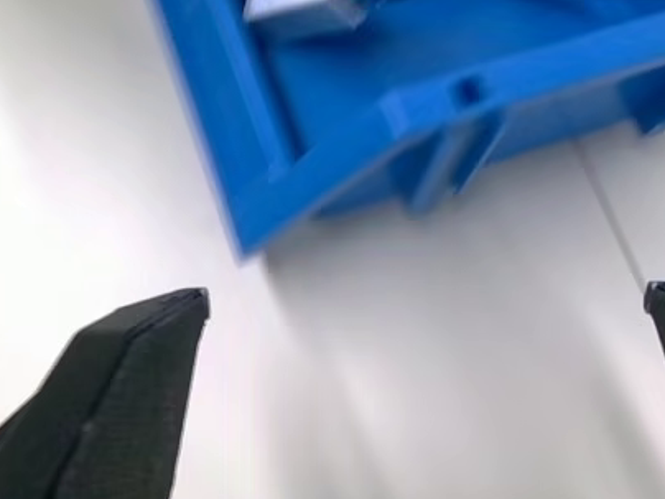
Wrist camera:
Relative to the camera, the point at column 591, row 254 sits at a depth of 21.7 centimetres.
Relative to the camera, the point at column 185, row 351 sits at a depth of 9.3 centimetres.
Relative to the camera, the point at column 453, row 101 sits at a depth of 13.8 centimetres.
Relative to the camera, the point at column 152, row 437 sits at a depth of 7.9 centimetres.
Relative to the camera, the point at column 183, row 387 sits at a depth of 9.2 centimetres.
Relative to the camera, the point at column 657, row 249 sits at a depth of 22.1 centimetres.
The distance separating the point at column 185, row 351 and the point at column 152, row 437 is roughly 1.6 centimetres.
